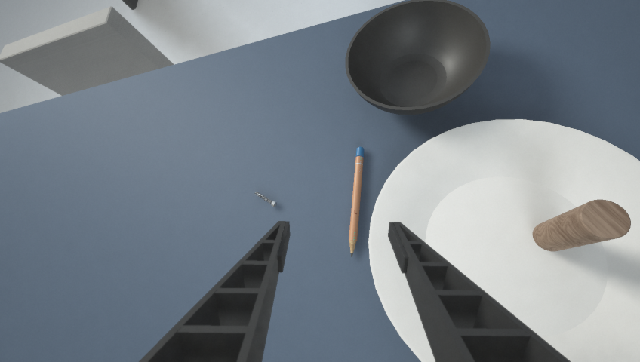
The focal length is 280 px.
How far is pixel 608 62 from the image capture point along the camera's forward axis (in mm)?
255

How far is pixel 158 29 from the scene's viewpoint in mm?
1773

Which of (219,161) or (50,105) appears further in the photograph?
(50,105)

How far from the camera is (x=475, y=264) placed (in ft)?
0.751

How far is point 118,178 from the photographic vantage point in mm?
386

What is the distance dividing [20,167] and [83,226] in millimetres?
212

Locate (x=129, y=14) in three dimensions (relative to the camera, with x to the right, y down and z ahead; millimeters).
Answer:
(-1315, -1148, 1933)

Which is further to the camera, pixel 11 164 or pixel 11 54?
pixel 11 54

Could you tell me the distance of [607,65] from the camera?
25.4 centimetres

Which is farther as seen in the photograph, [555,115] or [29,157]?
[29,157]

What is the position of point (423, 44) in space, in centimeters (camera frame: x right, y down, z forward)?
(11.2, -14.9, 30.4)

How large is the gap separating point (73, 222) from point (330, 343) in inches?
15.04

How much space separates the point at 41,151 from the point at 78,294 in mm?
274

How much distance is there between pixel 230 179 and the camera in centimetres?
33.1

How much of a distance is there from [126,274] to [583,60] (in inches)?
20.77

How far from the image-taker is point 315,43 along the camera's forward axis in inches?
14.35

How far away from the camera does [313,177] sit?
301 mm
